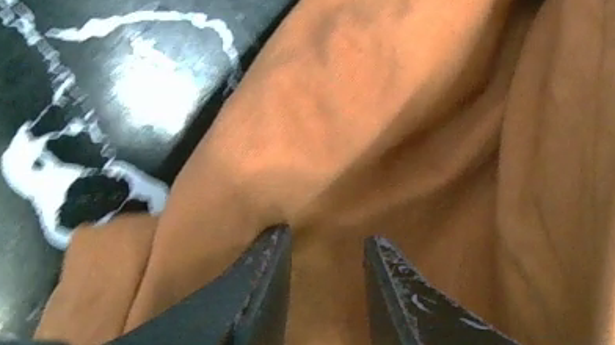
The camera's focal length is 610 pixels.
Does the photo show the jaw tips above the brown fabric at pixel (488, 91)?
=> no
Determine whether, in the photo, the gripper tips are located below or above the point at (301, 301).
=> above
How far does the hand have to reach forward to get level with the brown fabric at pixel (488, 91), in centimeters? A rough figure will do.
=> 4 centimeters
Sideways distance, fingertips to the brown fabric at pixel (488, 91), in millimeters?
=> right 43 millimeters
